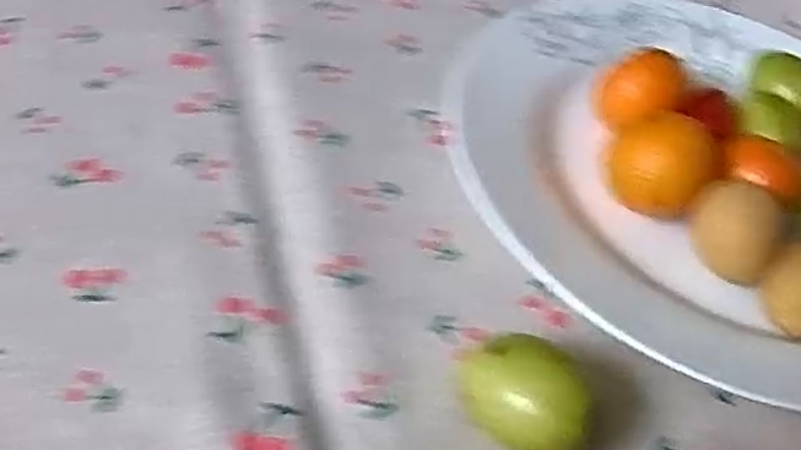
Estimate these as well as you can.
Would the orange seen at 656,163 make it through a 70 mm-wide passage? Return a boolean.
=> True
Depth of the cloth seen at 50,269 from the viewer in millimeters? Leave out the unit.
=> 228
